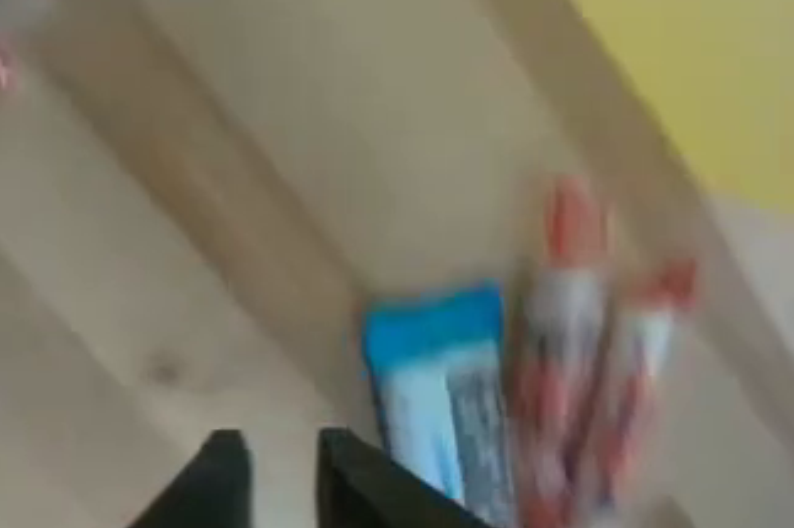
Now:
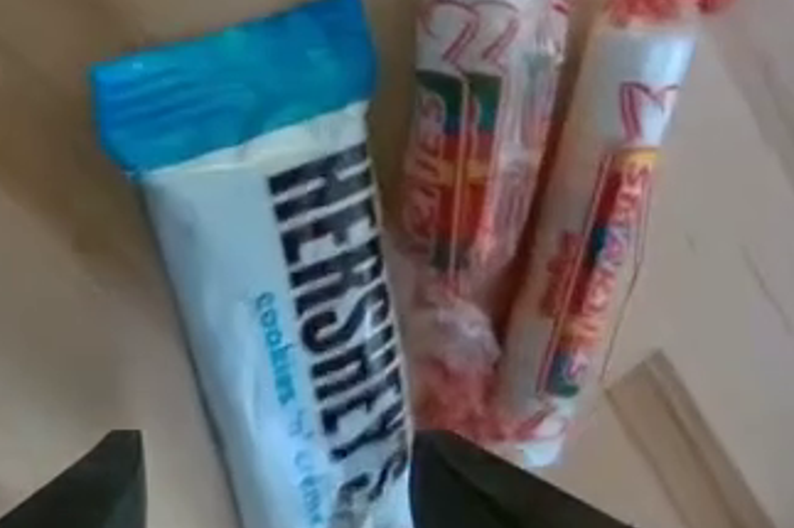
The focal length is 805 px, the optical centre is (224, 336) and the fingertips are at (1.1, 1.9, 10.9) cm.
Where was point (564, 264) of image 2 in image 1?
[607, 433]
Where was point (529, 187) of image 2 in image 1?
[586, 391]
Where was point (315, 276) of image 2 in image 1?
[469, 434]
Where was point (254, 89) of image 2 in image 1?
[441, 330]
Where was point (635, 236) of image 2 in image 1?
[648, 421]
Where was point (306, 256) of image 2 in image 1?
[464, 421]
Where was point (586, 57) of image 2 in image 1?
[615, 324]
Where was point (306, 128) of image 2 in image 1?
[466, 353]
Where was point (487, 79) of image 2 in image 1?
[562, 334]
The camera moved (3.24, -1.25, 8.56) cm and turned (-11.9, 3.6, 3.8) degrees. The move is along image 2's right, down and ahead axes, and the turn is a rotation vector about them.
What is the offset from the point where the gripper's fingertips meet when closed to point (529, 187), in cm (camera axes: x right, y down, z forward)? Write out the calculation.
Match in image 1: (586, 391)
Lens distortion: small
Without the rotation = (586, 391) rotated by (11.9, -3.6, -3.8) degrees = (527, 202)
Disparity in y = 202 − 187 = 15 px
Pixels from centre = 202 − 336 = -134 px
Depth = (focal length × move down − pixels from centre × move ahead) ÷ disparity = (805 × (-1.25) − (-134) × 8.56) ÷ 15 = (-1006.25 − (-1147.04)) ÷ 15 = 140.79 ÷ 15 = 9.4 cm
Right of the camera = (x − centre x) × depth ÷ focal length = (529 − 224) × 9.4 ÷ 805 = 3.6 cm
Down from the camera = (y − centre y) × depth ÷ focal length = (187 − 336) × 9.4 ÷ 805 = -1.7 cm
Offset = (right, down, depth) − fingertips = (3.6, -1.7, 9.4) − (1.1, 1.9, 10.9) = (2.5, -3.6, -1.5) cm
Would the fingertips close on that exact spot? no
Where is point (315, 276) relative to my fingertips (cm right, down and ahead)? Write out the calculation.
Match in image 1: (469, 434)
Lens distortion: small
Without the rotation = (469, 434) rotated by (11.9, -3.6, -3.8) degrees = (415, 251)
Disparity in x = 415 − 315 = 100 px
Pixels from centre = 415 − 224 = 191 px
Depth = (focal length × move right − pixels from centre × move ahead) ÷ disparity = (805 × 3.24 − 191 × 8.56) ÷ 100 = (2608.2 − 1634.96) ÷ 100 = 973.24 ÷ 100 = 9.7 cm
Right of the camera = (x − centre x) × depth ÷ focal length = (315 − 224) × 9.7 ÷ 805 = 1.1 cm
Down from the camera = (y − centre y) × depth ÷ focal length = (276 − 336) × 9.7 ÷ 805 = -0.7 cm
Offset = (right, down, depth) − fingertips = (1.1, -0.7, 9.7) − (1.1, 1.9, 10.9) = (0.0, -2.6, -1.2) cm
Would the fingertips close on that exact spot? no
